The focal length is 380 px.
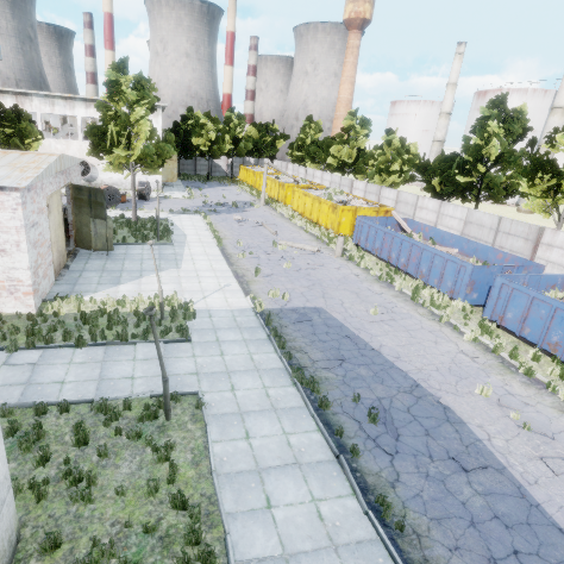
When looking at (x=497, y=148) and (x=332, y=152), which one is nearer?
(x=497, y=148)

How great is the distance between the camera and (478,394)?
42.6 ft

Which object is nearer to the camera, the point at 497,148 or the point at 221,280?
the point at 221,280

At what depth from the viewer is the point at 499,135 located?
29671 millimetres

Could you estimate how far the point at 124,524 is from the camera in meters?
7.06

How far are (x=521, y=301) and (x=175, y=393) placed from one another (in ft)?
48.9

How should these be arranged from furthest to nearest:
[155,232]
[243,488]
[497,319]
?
[155,232]
[497,319]
[243,488]

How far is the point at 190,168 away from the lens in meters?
67.6

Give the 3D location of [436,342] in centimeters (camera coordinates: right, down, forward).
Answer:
(623, 247, 1641)

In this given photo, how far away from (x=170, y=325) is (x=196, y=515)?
26.0ft

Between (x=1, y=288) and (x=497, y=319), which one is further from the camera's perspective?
(x=497, y=319)

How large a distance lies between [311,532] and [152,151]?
1068 inches

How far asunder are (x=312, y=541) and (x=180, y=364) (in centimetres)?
675

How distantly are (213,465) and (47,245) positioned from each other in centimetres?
1308

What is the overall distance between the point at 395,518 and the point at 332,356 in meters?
6.49

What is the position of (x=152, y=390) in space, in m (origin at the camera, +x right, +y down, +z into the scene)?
(-3.81, 3.18, 10.79)

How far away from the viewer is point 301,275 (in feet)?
73.5

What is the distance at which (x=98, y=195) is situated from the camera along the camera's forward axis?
2047 cm

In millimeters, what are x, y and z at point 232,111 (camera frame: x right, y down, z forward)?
(-8536, -28506, 62930)

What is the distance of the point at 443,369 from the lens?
14417 mm

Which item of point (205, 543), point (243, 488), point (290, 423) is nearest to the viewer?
point (205, 543)

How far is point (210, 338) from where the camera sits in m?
14.3

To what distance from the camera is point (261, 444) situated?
969 centimetres
